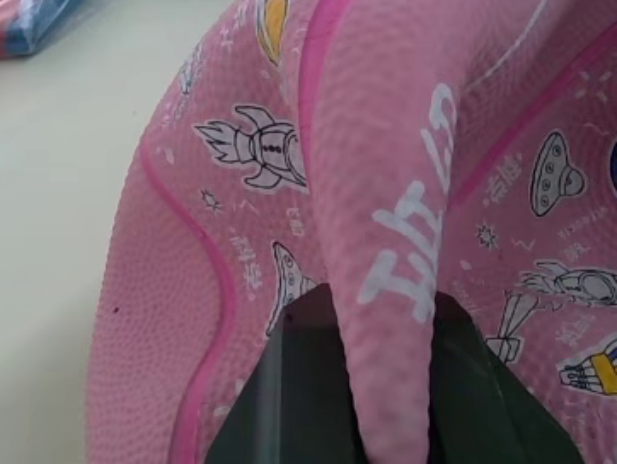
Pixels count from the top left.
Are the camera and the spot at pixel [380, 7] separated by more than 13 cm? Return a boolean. false
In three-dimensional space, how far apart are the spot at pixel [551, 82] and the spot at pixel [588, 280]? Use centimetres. approx 4.1 cm
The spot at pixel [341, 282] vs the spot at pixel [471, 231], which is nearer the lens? The spot at pixel [341, 282], it seems.
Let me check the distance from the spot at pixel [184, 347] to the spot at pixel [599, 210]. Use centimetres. approx 8.8 cm
